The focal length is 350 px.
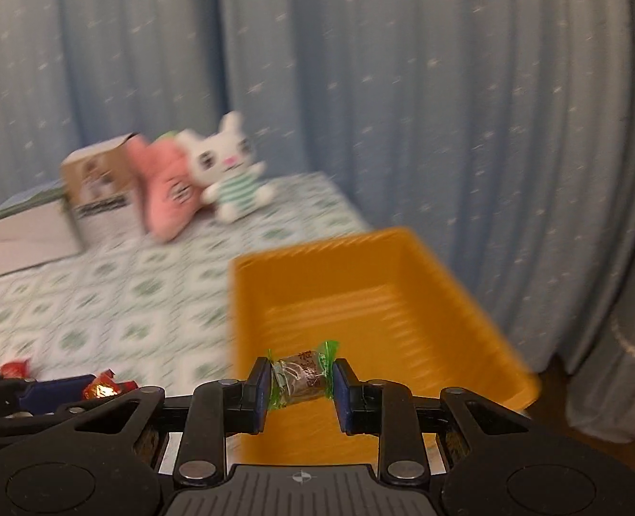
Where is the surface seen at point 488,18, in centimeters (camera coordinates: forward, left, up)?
(63.7, -41.2, 57.6)

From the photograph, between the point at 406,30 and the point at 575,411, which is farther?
the point at 575,411

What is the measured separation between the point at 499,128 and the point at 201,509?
3.199 ft

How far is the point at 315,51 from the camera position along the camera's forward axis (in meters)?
0.715

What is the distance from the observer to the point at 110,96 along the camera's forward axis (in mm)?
737

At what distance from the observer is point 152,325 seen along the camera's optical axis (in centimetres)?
40.4

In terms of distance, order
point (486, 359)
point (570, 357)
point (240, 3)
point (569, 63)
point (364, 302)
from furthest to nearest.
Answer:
point (570, 357)
point (569, 63)
point (240, 3)
point (364, 302)
point (486, 359)

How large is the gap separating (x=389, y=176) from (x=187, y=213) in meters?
0.517

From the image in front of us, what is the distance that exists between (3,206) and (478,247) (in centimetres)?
127.7

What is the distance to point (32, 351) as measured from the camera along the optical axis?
367 millimetres

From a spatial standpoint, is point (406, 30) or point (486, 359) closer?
point (486, 359)

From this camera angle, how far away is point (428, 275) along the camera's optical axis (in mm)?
361

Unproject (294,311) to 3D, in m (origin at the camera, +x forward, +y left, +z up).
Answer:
(0.413, 0.027, -0.062)

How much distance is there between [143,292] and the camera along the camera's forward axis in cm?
46.1

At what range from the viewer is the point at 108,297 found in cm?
46.1

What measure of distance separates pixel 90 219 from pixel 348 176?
61.1cm

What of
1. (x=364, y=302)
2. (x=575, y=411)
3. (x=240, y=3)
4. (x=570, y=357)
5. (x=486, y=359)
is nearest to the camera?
(x=486, y=359)

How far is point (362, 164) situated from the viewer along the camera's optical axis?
0.874 meters

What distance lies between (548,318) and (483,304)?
0.792ft

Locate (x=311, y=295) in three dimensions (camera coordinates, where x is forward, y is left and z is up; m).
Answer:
(0.423, 0.007, -0.045)

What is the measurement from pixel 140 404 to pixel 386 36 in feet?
2.785

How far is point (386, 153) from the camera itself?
855 millimetres

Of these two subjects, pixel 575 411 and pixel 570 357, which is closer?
pixel 575 411
